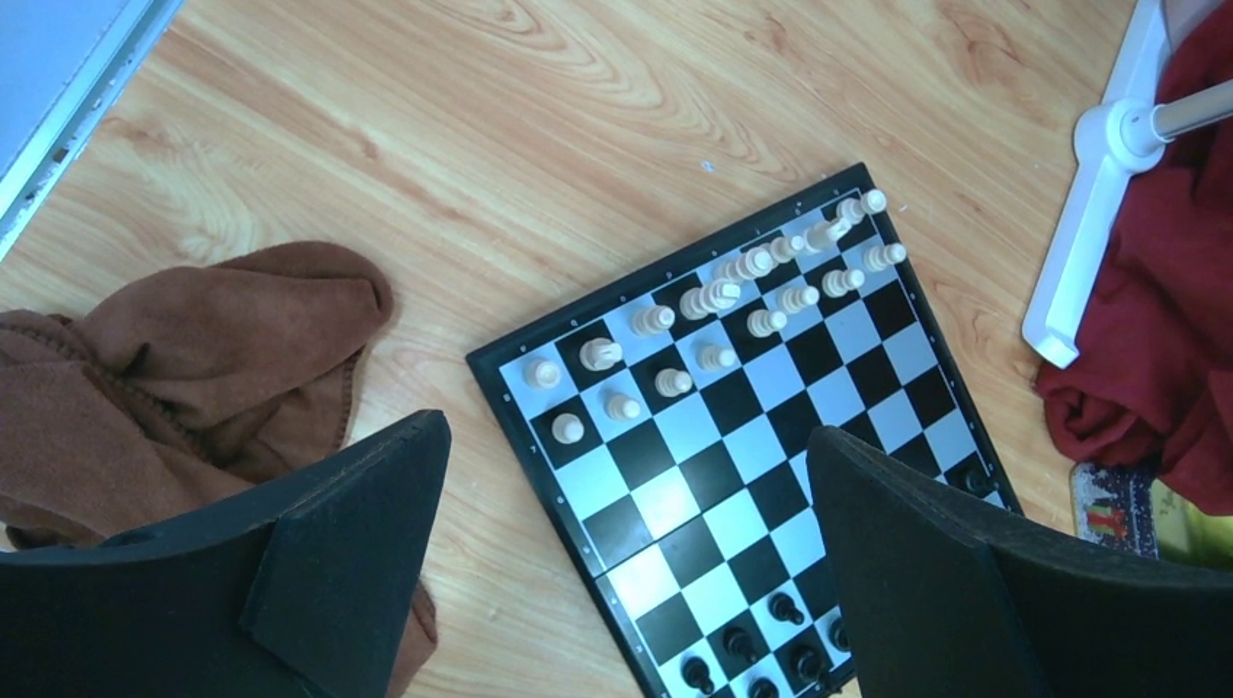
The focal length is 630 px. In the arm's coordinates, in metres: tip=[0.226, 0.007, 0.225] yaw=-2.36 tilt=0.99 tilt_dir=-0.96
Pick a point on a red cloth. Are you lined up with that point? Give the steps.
Red cloth: pixel (1140, 396)
Going straight down, the gripper lands at: (532, 422)
Gap right in the image ≈ 0.384 m
Gap up in the image ≈ 0.025 m
Image right, in the arm's axes = (cos(yaw), sin(yaw)) = (cos(-2.36), sin(-2.36)) = (-0.710, -0.704)
Image up, in the arm's axes = (-sin(yaw), cos(yaw)) = (0.704, -0.710)
Move = gap right × image right + gap up × image up = 0.384 × (-0.710, -0.704) + 0.025 × (0.704, -0.710) = (-0.255, -0.288) m
Target = tip + move = (0.226, 0.007) + (-0.255, -0.288) = (-0.029, -0.281) m
Distance to move = √((-0.255)² + (-0.288)²) = 0.385 m
Lined up (within 0.02 m)? 0.385 ≥ 0.02, so no
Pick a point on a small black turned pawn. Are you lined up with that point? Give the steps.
Small black turned pawn: pixel (737, 643)
Going straight down, the gripper lands at: (532, 422)
Gap right in the image ≈ 0.123 m
Gap up in the image ≈ -0.125 m
Image right, in the arm's axes = (cos(yaw), sin(yaw)) = (cos(-2.36), sin(-2.36)) = (-0.710, -0.704)
Image up, in the arm's axes = (-sin(yaw), cos(yaw)) = (0.704, -0.710)
Move = gap right × image right + gap up × image up = 0.123 × (-0.710, -0.704) + (-0.125) × (0.704, -0.710) = (-0.175, 0.002) m
Target = tip + move = (0.226, 0.007) + (-0.175, 0.002) = (0.051, 0.009) m
Distance to move = √((-0.175)² + 0.002²) = 0.175 m
Lined up (within 0.02 m)? 0.175 ≥ 0.02, so no
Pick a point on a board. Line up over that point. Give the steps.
Board: pixel (673, 493)
Going straight down, the gripper lands at: (532, 422)
Gap right in the image ≈ 0.082 m
Gap up in the image ≈ -0.039 m
Image right, in the arm's axes = (cos(yaw), sin(yaw)) = (cos(-2.36), sin(-2.36)) = (-0.710, -0.704)
Image up, in the arm's axes = (-sin(yaw), cos(yaw)) = (0.704, -0.710)
Move = gap right × image right + gap up × image up = 0.082 × (-0.710, -0.704) + (-0.039) × (0.704, -0.710) = (-0.086, -0.030) m
Target = tip + move = (0.226, 0.007) + (-0.086, -0.030) = (0.140, -0.023) m
Distance to move = √((-0.086)² + (-0.030)²) = 0.091 m
Lined up already (within 0.02 m)? 0.091 ≥ 0.02, so no
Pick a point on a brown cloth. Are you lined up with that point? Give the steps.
Brown cloth: pixel (178, 396)
Going straight down, the gripper lands at: (532, 422)
Gap right in the image ≈ -0.161 m
Gap up in the image ≈ 0.008 m
Image right, in the arm's axes = (cos(yaw), sin(yaw)) = (cos(-2.36), sin(-2.36)) = (-0.710, -0.704)
Image up, in the arm's axes = (-sin(yaw), cos(yaw)) = (0.704, -0.710)
Move = gap right × image right + gap up × image up = -0.161 × (-0.710, -0.704) + 0.008 × (0.704, -0.710) = (0.120, 0.108) m
Target = tip + move = (0.226, 0.007) + (0.120, 0.108) = (0.346, 0.115) m
Distance to move = √(0.120² + 0.108²) = 0.161 m
Lined up (within 0.02 m)? 0.161 ≥ 0.02, so no
